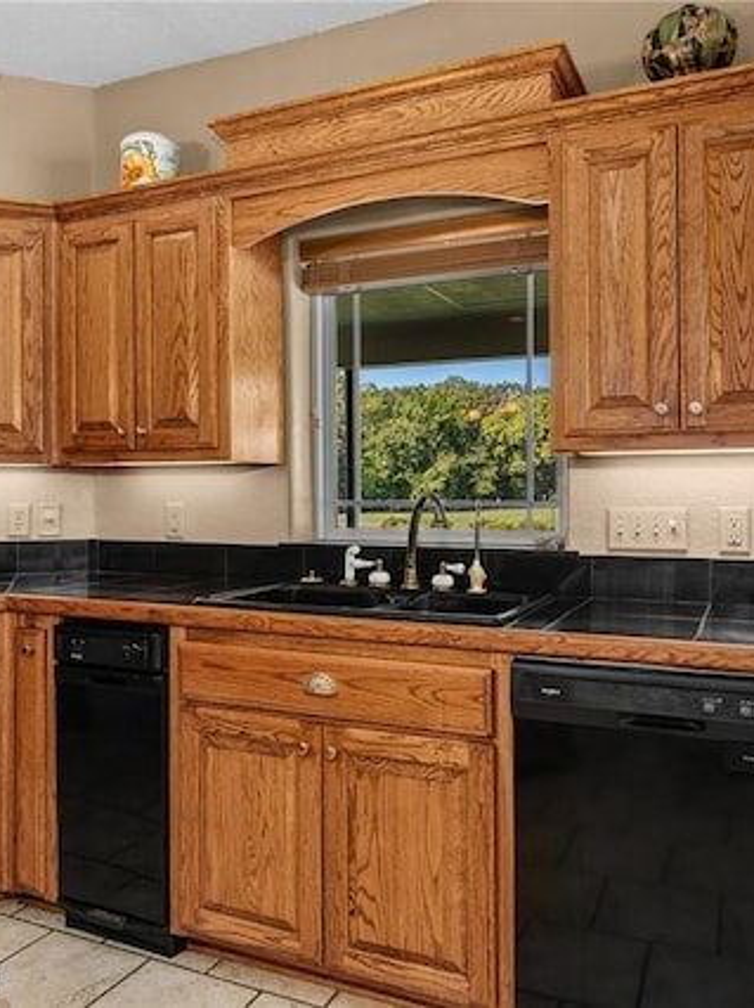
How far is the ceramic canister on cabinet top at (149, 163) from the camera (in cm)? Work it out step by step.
Endpoints: (119, 159), (179, 159)
Real size ≈ 20.3 cm
Size in pixels = 179 - 119 = 60 px
Focal length ≈ 850 px
Distance from the camera = focal length · real size / size in pixels = 850 · 20.3 / 60 = 287.6 cm
